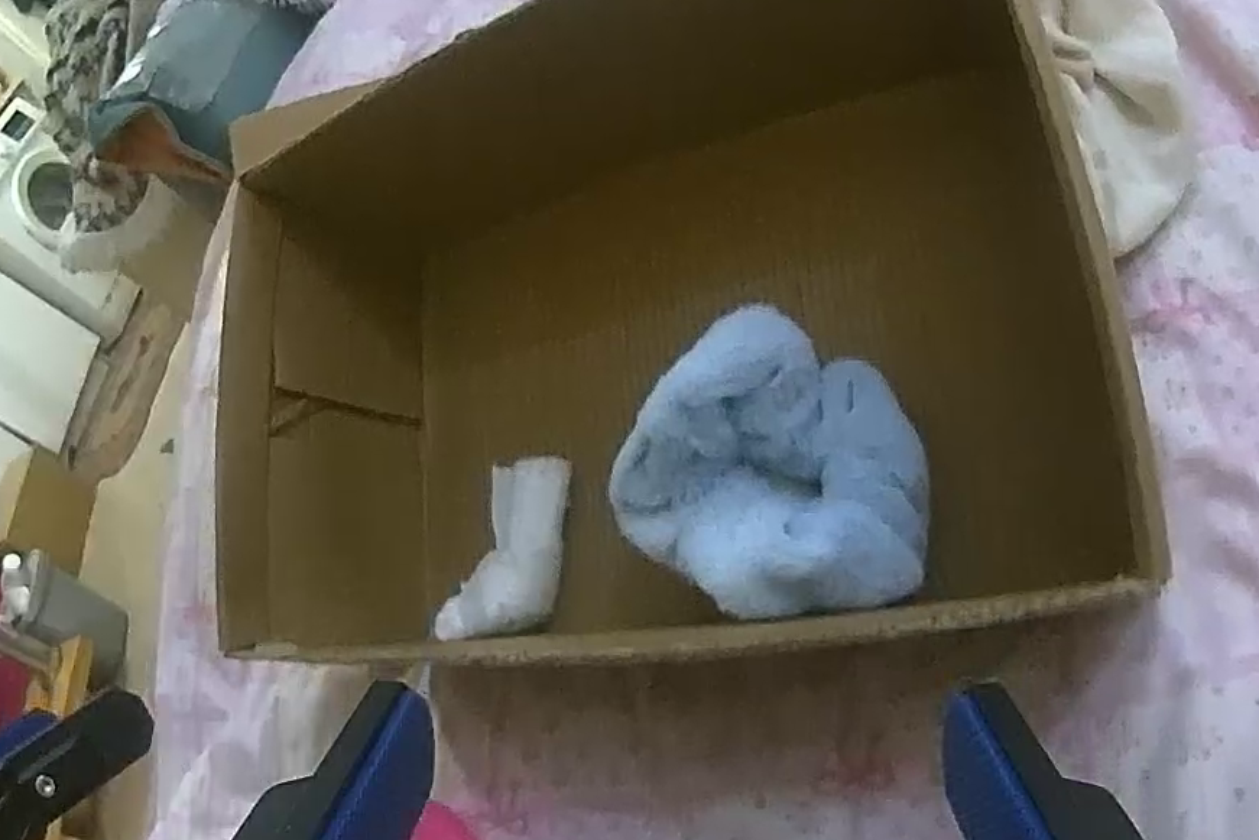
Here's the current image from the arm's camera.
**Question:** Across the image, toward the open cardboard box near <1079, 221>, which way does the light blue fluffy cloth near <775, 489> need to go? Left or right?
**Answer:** Right

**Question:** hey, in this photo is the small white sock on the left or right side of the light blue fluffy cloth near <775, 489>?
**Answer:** Left

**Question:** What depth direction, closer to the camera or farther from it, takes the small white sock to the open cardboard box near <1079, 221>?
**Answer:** Closer

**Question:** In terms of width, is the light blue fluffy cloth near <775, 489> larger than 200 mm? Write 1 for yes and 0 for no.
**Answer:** 0

